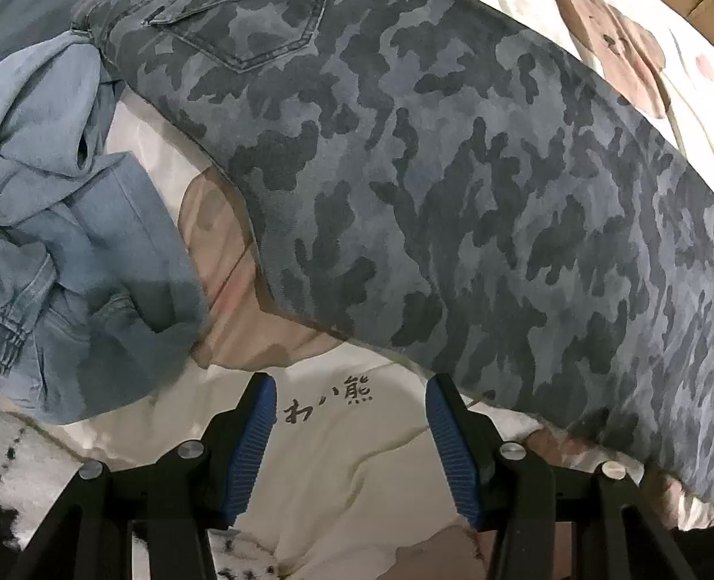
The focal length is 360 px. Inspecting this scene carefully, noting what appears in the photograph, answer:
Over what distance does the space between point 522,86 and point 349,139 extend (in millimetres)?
161

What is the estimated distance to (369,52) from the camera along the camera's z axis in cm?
23.7

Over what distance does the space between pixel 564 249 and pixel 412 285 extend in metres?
0.128

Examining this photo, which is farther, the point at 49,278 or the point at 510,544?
the point at 49,278

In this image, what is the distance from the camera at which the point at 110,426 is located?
25.4 centimetres

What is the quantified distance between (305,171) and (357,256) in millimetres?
69

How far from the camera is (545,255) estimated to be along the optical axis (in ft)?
0.797

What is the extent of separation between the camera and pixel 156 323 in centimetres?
24.4

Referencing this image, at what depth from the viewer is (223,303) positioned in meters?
0.253

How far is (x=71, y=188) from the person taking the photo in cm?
21.5

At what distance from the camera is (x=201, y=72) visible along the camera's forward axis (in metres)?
0.220

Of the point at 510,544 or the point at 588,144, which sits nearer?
the point at 510,544

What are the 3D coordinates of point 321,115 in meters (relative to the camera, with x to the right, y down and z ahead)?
(-0.025, -0.126, 0.233)

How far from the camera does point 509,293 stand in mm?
241

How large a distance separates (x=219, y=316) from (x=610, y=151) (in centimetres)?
36.3

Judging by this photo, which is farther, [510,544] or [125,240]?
[125,240]

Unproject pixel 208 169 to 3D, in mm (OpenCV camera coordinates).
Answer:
(-122, -99, 263)

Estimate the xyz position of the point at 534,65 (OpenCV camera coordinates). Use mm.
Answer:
(160, -200, 242)

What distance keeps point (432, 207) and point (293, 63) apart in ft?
0.510

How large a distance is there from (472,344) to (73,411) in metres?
0.327

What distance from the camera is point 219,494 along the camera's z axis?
0.063 m
